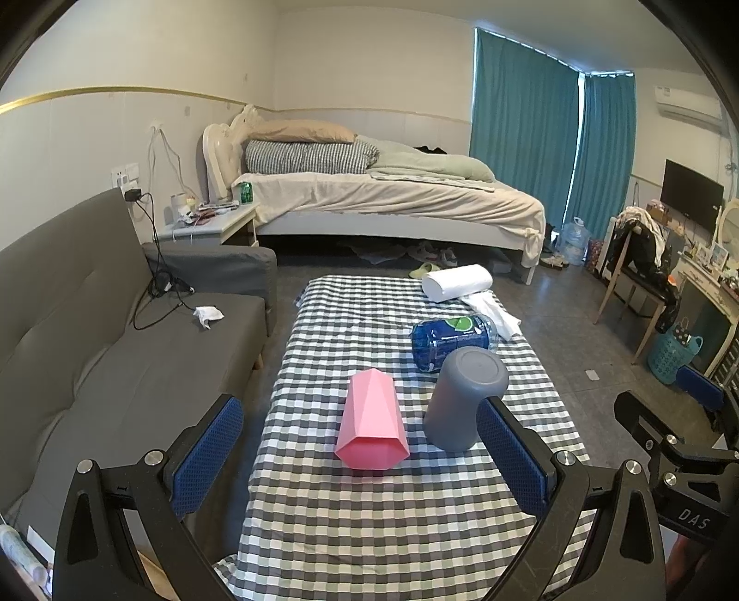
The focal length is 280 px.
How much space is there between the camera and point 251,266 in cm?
88.1

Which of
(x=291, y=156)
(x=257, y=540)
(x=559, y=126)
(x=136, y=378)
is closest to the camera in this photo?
(x=257, y=540)

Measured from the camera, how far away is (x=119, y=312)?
68.2 cm

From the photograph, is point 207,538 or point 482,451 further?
point 207,538

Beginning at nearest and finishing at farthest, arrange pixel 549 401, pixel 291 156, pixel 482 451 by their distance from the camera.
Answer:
pixel 482 451, pixel 549 401, pixel 291 156

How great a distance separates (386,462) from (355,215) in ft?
4.840

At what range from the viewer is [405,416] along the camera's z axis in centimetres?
31.4

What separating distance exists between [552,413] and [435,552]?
0.804ft

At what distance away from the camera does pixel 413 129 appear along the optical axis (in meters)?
2.505

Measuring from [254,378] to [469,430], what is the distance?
0.878 meters

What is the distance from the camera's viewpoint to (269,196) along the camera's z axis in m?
1.475

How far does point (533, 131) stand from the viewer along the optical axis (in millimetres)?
2362

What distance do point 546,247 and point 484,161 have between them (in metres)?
1.199

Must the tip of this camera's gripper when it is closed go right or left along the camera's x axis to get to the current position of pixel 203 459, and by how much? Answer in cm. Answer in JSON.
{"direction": "left", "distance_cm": 4.9}

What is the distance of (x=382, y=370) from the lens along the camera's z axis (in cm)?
37.7

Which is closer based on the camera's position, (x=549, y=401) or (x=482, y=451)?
(x=482, y=451)

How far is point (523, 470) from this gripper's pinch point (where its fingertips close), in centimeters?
8.3

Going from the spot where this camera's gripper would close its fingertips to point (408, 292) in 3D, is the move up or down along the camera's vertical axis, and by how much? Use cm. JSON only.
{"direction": "up", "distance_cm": 8.2}

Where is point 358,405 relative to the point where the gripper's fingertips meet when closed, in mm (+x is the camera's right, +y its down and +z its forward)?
(-1, 50, 131)

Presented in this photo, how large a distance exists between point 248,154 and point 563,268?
2794 millimetres

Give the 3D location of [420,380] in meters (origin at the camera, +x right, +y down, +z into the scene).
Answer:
(0.079, 0.084, 0.360)

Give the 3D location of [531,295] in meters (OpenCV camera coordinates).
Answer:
(1.148, -0.138, 1.640)

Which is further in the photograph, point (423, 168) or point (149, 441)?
point (423, 168)

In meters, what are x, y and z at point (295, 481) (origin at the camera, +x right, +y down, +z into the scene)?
(-0.063, 0.161, 0.239)

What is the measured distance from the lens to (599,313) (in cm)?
134.1

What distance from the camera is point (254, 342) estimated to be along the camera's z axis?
0.844 meters

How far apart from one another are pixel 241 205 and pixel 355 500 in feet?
4.794
